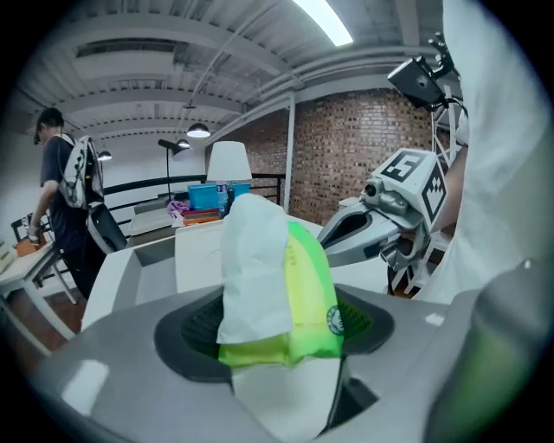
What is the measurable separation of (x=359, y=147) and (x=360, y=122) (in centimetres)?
37.7

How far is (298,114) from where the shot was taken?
2.015 m

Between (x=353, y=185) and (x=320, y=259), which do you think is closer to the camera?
(x=320, y=259)

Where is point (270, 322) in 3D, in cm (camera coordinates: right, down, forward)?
(-0.4, 6.3, 6.8)

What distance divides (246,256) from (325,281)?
63 millimetres

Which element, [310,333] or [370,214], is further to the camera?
[370,214]

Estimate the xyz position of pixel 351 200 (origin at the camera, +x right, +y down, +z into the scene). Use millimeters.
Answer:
(861, -228, 1370)

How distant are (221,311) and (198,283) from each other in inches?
3.53

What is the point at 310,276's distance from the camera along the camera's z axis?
0.306ft

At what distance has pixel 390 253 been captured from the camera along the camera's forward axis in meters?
0.145

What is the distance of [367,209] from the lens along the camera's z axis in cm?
15.6

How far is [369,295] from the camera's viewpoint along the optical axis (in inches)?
2.79

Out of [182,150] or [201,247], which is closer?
[201,247]

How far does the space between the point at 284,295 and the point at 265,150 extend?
3257 mm

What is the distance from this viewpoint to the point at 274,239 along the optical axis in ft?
0.340

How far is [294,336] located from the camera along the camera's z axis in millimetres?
65

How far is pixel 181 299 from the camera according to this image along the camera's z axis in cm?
6.7

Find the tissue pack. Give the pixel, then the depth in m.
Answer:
(299, 298), 0.081 m
